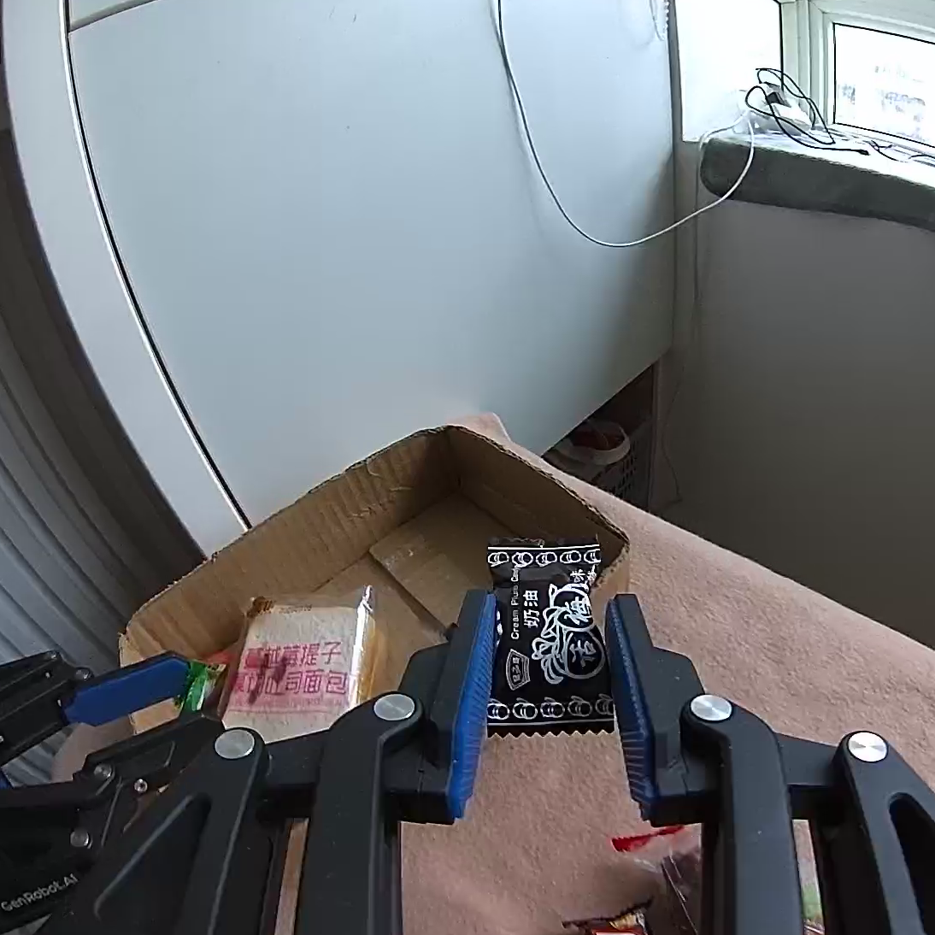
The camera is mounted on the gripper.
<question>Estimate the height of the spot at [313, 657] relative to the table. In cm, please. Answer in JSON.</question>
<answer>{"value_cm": 5}</answer>
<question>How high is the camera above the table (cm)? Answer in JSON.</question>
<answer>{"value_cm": 26}</answer>
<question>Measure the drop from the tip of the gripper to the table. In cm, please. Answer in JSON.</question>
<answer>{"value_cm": 14}</answer>
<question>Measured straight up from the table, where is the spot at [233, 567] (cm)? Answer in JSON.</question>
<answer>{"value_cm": 5}</answer>
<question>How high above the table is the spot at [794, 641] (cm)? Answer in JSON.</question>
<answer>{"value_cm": 0}</answer>
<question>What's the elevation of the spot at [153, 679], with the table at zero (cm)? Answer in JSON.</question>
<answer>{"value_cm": 11}</answer>
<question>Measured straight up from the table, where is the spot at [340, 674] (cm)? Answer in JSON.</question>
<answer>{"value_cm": 5}</answer>
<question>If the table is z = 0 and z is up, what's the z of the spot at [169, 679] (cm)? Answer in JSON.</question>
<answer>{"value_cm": 11}</answer>
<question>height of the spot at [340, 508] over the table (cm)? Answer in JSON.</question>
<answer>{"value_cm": 4}</answer>
